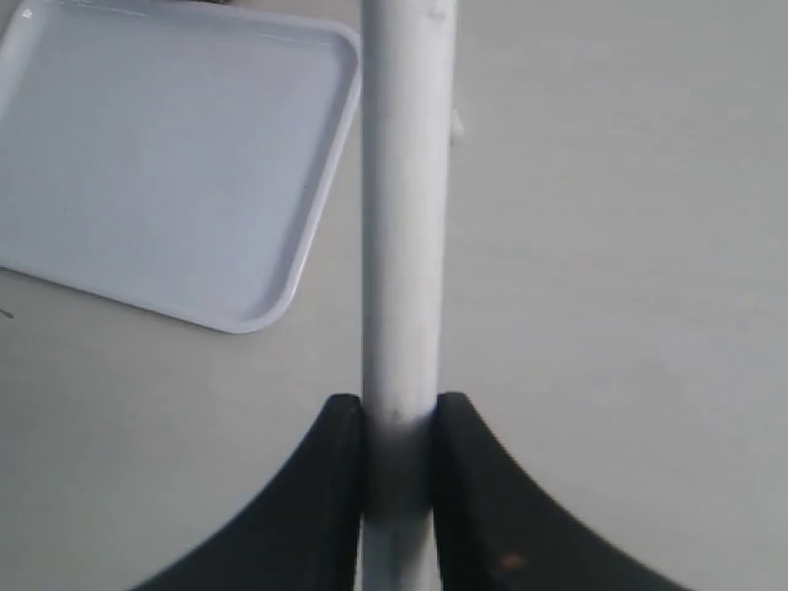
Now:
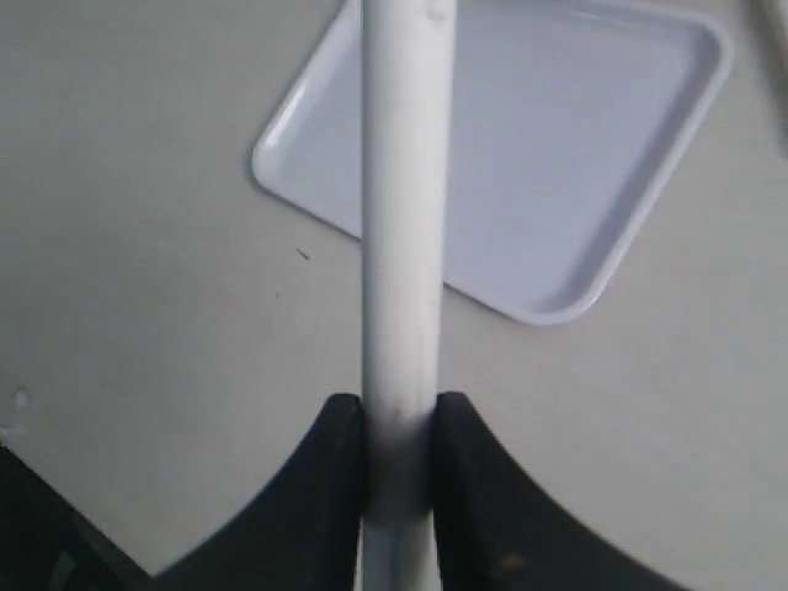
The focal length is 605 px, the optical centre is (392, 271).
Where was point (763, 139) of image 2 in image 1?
hidden
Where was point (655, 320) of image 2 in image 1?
[344, 303]
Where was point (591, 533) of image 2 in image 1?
on the gripper
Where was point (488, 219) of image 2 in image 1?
[187, 240]
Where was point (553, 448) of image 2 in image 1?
[278, 441]
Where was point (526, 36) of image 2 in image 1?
[193, 56]
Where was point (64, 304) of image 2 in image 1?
out of view
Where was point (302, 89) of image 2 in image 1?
out of view
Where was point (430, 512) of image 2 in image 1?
on the gripper
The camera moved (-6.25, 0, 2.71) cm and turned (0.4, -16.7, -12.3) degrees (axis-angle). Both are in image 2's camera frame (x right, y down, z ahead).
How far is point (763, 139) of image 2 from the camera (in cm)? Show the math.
Match in image 1: hidden, so can't triangulate
Depth ~ 30.7 cm
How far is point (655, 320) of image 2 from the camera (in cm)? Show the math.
Match in image 1: (344, 303)
Lens distortion: small
Corrected for the turn = (344, 303) rotated by (-0.4, 16.7, 12.3) degrees = (515, 316)
Shift in x = 515 - 655 = -140 px
Pixels from centre = 515 - 392 = 123 px
Depth = (focal length * move right - pixels from centre * move ahead) / shift = (605 * (-6.25) - 123 * 2.71) / (-140) = (-3781.25 - 333.33) / (-140) = -4114.58 / (-140) = 29.4 cm
